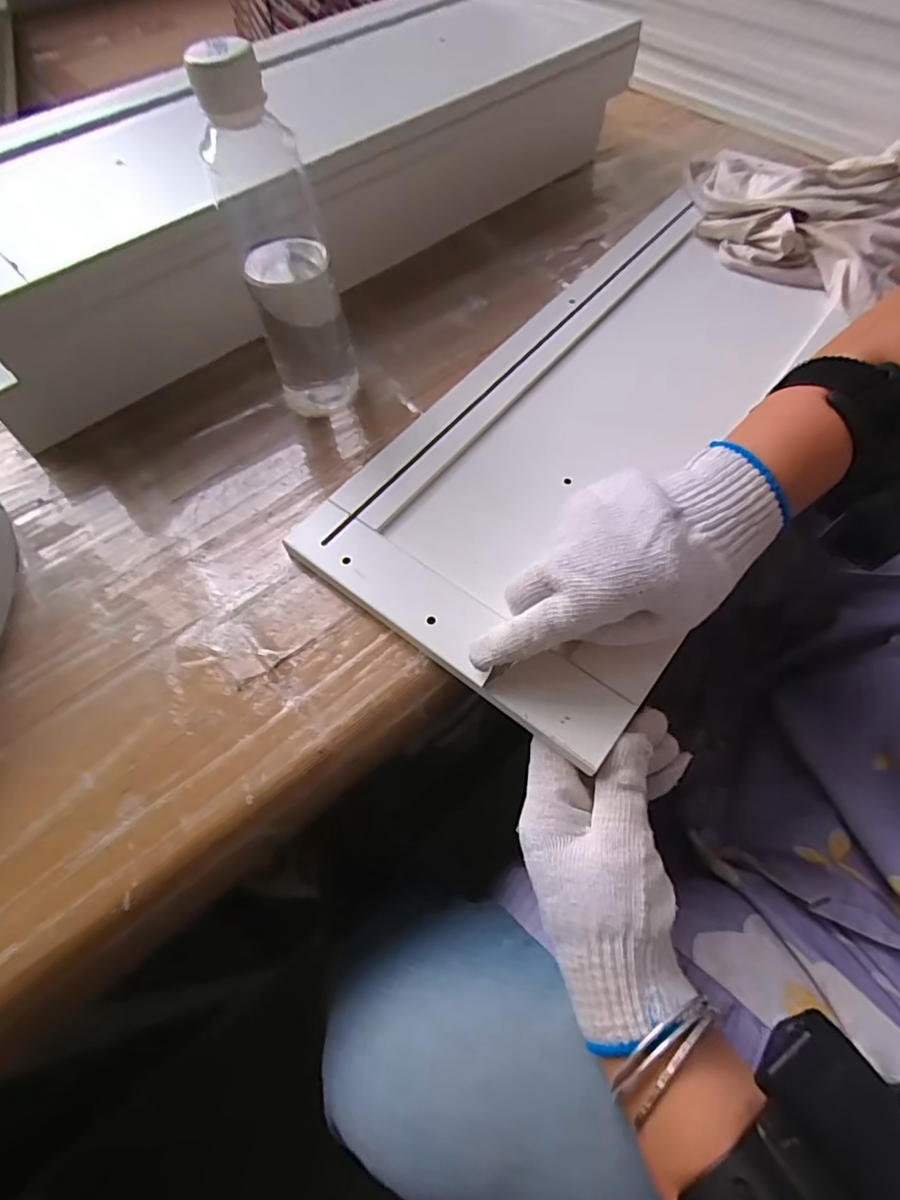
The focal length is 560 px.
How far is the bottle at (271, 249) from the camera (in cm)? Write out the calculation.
Opposite edges: (209, 38), (338, 411)
Physical size ≈ 23.5 cm
Apparent size = sqrt((338 - 209)^2 + (411 - 38)^2) = 395 px
Distance from the camera = focal length * physical size / apparent size = 560 * 23.5 / 395 = 33.3 cm
